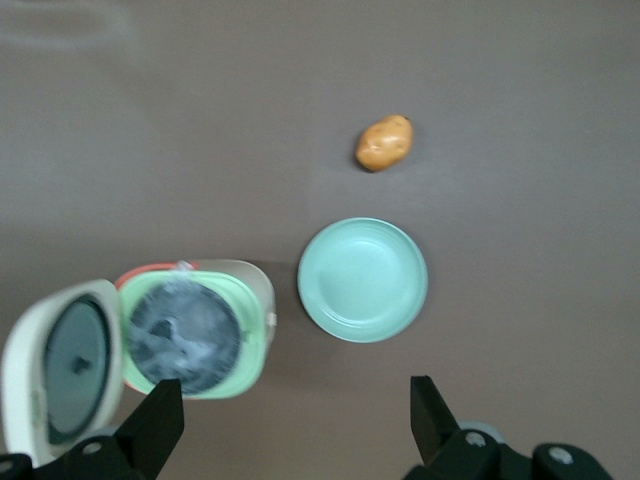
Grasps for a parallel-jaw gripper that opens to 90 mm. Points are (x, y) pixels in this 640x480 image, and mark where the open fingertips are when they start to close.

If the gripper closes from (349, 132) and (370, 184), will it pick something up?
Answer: No

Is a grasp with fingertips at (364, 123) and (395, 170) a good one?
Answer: Yes

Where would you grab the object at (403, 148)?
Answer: [[370, 120], [397, 170]]

